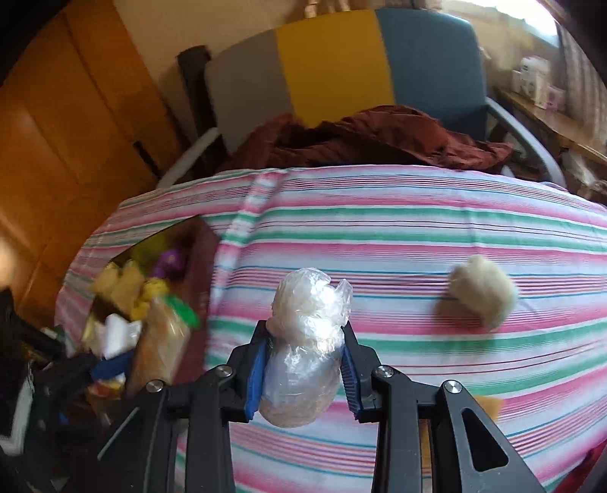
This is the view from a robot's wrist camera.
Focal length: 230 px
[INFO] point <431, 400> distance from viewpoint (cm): 6.4
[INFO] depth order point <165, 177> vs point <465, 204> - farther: point <165, 177>
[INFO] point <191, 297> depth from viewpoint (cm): 23.6
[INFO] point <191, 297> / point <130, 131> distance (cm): 127.1
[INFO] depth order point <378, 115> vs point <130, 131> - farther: point <130, 131>
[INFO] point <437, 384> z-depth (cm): 16.6
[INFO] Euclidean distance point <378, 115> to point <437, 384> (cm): 50.1
